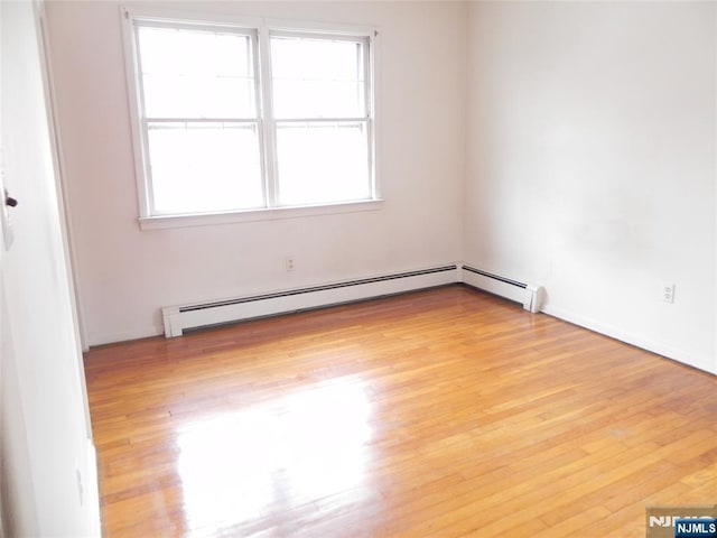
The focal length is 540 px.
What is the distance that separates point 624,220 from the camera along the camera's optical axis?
3561 mm

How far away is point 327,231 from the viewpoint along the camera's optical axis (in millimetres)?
4430

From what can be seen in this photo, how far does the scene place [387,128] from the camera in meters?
4.53

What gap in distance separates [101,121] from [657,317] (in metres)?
3.82

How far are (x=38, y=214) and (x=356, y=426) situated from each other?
1.78m

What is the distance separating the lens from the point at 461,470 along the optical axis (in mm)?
2285

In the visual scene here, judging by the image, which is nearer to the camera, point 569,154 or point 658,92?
point 658,92

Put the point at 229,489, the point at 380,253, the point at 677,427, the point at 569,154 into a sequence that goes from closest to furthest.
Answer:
the point at 229,489 < the point at 677,427 < the point at 569,154 < the point at 380,253

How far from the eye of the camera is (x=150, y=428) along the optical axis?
8.74 ft

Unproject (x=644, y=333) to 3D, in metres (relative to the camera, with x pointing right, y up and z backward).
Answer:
(1.88, -0.42, -3.53)

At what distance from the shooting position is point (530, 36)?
4078 millimetres

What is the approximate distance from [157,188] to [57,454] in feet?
9.67

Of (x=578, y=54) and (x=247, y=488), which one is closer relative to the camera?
(x=247, y=488)

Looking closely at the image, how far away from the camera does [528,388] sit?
3.02 m

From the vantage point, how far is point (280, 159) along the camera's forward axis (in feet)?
13.7

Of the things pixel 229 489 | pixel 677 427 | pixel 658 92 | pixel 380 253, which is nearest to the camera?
pixel 229 489

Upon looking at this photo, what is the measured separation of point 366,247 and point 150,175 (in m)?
1.82

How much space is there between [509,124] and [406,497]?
129 inches

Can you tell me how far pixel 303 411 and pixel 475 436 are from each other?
2.91 feet

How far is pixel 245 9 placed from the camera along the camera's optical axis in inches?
150

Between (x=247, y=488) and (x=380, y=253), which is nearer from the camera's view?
(x=247, y=488)

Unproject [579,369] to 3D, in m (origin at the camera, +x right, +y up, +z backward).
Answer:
(1.34, -0.61, -3.25)

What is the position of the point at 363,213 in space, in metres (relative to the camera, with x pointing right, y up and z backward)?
(0.04, 0.47, -4.56)
